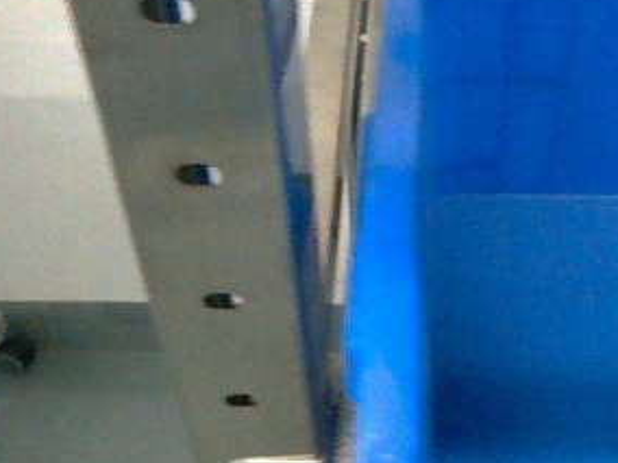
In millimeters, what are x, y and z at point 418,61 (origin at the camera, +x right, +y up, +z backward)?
(39, 59, -313)

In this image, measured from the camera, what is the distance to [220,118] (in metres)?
0.255

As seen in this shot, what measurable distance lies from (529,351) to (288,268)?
168 millimetres

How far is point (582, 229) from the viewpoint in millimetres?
450

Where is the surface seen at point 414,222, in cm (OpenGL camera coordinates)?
(3.1, 0.2, -25.9)

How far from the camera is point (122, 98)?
0.253m

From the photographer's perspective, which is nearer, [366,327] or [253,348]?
[366,327]

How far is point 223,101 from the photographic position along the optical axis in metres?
0.252

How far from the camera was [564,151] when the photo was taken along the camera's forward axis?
17.44 inches

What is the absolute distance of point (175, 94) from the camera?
25.2cm

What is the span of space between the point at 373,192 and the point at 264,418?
0.114m

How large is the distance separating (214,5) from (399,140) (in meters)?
0.076

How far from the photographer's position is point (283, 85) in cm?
25.6

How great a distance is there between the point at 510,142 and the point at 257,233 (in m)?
0.204

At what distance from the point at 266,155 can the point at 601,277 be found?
0.235m

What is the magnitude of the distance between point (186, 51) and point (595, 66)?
232mm

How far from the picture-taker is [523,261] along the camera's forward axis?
17.29 inches

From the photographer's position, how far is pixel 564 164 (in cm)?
44.9

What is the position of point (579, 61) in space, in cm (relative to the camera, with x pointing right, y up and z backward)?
(12.5, 8.0, -40.4)

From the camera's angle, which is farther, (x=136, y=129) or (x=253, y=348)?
(x=253, y=348)
